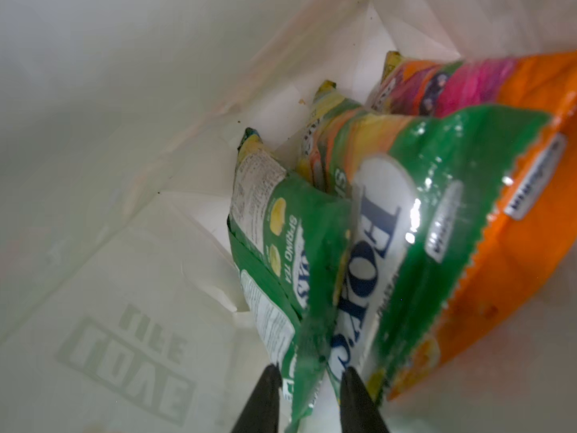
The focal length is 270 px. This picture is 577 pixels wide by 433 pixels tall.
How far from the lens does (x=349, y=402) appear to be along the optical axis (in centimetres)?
7.0

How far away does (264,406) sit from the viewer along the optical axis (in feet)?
0.235

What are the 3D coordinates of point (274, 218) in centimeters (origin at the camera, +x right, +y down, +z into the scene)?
(-0.6, 0.1, 13.1)

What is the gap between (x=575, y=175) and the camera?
66mm

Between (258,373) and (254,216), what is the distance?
0.123 meters

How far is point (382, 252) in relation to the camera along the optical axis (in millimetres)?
95

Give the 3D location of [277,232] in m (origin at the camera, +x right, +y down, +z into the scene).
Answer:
(-0.005, 0.007, 0.128)

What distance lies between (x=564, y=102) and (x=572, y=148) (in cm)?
1.1

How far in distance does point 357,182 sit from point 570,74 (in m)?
0.064

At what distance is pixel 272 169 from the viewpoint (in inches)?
5.87

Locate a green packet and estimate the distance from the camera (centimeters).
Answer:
[274, 250], 13.1 centimeters

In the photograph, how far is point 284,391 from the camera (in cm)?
13.2

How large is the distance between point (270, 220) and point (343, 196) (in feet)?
0.125

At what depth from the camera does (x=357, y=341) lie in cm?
10.6

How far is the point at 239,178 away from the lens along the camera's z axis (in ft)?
0.561
